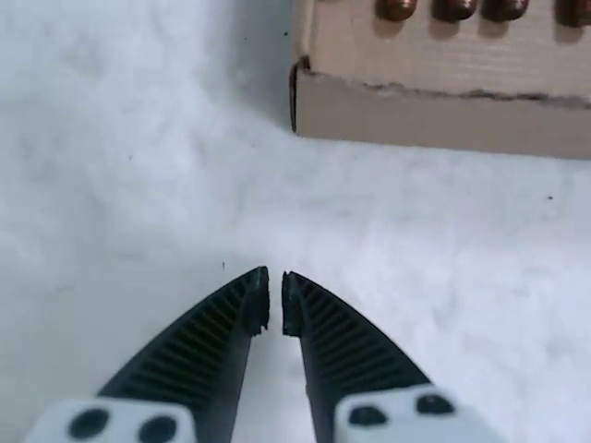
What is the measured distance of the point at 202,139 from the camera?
0.142m

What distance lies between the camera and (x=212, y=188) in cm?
14.0

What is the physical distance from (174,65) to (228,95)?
22 mm

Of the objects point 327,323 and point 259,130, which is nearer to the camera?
point 327,323

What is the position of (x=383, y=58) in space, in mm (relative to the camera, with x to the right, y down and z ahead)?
(27, -56, 143)

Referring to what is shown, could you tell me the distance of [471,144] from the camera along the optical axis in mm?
134

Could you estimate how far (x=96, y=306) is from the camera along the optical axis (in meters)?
0.136

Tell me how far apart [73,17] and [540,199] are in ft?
0.569

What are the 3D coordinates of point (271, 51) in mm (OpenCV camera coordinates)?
(-12, -59, 145)

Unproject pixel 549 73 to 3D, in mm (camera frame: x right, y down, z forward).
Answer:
(84, -51, 143)

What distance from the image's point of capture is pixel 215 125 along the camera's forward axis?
0.142 meters

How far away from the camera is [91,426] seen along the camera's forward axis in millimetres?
71

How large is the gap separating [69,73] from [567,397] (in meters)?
0.199

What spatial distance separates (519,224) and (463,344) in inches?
1.73

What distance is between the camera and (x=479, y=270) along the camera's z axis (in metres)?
0.138

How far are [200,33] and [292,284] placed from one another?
94 millimetres

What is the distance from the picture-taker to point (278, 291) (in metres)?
0.138

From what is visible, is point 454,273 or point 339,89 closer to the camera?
point 339,89

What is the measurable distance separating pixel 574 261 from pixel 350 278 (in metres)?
0.075

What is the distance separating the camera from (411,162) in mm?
141

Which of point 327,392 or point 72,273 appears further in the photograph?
point 72,273
